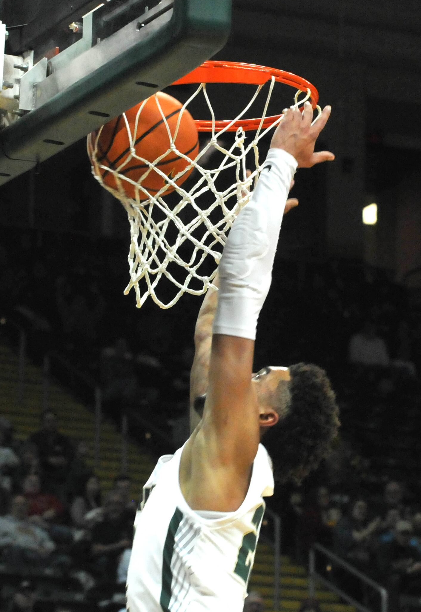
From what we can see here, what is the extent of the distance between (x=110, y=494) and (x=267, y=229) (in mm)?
11512

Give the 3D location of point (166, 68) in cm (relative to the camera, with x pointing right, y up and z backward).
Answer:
(-9, 47, -427)

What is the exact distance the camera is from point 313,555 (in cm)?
1815

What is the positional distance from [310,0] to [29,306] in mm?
4693

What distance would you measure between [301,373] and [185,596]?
2.17 ft

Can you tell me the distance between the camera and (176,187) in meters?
5.78

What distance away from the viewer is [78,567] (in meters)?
15.2

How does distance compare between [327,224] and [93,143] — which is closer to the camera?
[93,143]

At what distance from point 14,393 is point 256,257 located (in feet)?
61.1

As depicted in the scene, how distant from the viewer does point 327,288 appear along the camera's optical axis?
86.5 feet

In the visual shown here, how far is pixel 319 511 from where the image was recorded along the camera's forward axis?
61.3 feet

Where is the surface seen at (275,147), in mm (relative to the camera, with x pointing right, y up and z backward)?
(145, 356, -4780)

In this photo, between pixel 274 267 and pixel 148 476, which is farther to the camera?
pixel 274 267

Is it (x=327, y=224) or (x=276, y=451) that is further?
(x=327, y=224)

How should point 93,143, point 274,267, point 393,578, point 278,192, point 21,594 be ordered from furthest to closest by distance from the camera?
point 274,267 > point 393,578 > point 21,594 > point 93,143 > point 278,192

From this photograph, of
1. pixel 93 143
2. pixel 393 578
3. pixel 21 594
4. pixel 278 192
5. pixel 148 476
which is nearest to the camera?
pixel 278 192

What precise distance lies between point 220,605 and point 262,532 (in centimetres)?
1570

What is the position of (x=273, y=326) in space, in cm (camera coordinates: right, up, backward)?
(75, -24, -2526)

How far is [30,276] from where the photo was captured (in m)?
24.4

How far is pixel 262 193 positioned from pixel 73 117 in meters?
0.46

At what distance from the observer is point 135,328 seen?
24.1 meters

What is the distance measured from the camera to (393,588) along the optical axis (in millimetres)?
17461

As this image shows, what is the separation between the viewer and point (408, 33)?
25168mm
